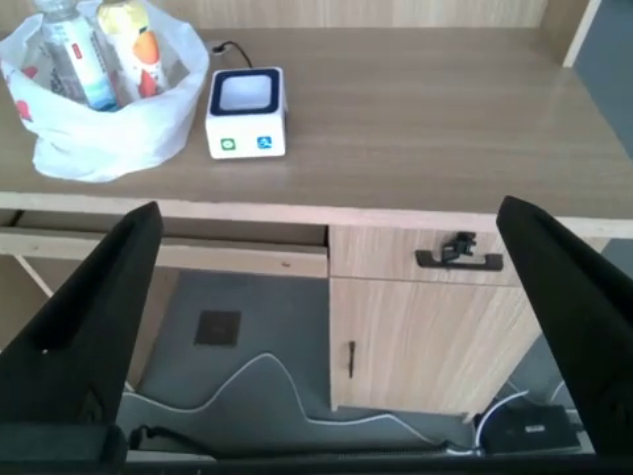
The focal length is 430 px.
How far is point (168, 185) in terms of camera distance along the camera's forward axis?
20.45 inches

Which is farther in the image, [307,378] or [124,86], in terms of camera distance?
[307,378]

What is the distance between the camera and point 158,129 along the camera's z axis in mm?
491

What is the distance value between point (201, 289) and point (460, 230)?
885mm

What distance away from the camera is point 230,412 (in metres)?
1.007

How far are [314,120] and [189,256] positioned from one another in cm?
25.9

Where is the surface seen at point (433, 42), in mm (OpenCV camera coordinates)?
(199, -334, 746)

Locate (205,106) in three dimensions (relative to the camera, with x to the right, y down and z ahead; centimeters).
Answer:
(-16.5, -19.5, 62.8)

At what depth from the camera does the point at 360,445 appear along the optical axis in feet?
3.321

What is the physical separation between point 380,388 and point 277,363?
0.289 m

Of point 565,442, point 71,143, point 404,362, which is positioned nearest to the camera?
point 71,143

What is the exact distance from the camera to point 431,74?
2.218 ft

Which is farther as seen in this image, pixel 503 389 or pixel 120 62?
pixel 503 389

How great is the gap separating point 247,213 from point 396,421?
777mm

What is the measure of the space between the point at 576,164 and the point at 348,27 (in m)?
0.471

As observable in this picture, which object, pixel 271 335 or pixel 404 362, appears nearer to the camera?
pixel 404 362

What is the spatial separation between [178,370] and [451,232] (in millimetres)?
821

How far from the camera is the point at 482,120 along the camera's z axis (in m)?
0.595

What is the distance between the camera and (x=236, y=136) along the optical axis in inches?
20.48

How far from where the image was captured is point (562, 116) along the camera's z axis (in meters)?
0.600

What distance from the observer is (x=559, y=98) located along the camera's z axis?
24.72 inches

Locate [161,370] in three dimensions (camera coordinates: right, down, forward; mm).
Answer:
(-393, 335, 1070)

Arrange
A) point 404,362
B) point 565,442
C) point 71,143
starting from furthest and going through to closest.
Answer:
1. point 565,442
2. point 404,362
3. point 71,143
